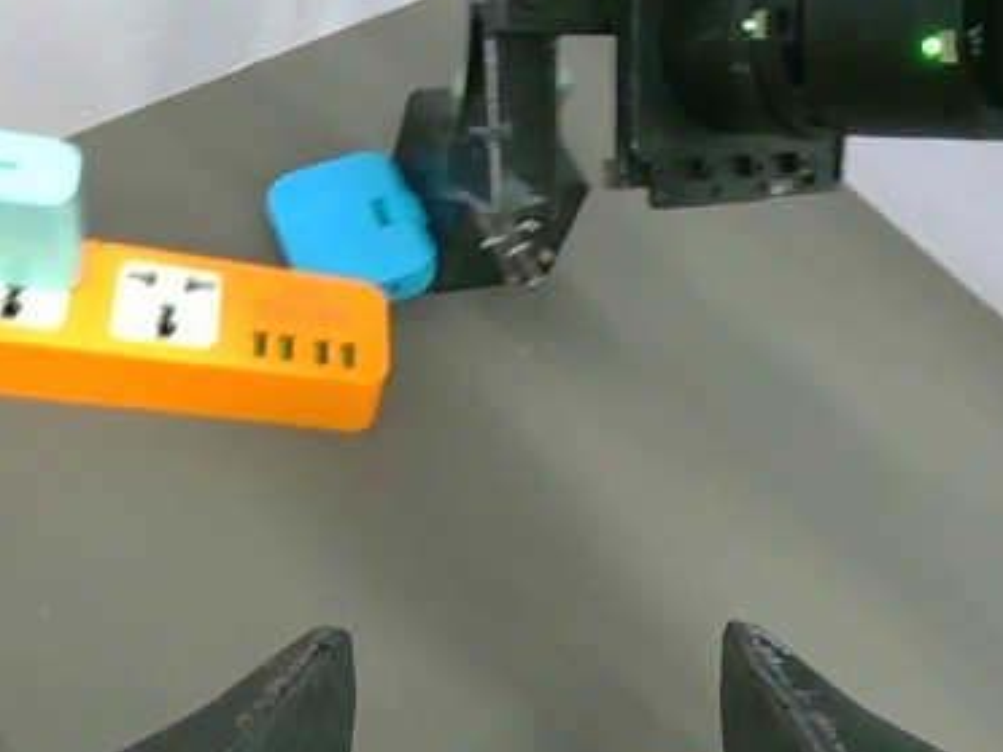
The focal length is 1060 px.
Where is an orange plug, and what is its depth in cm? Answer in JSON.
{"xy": [155, 332], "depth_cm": 35.8}
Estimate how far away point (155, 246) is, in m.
0.41
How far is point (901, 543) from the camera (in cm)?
46.3
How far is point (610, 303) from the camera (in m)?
0.48
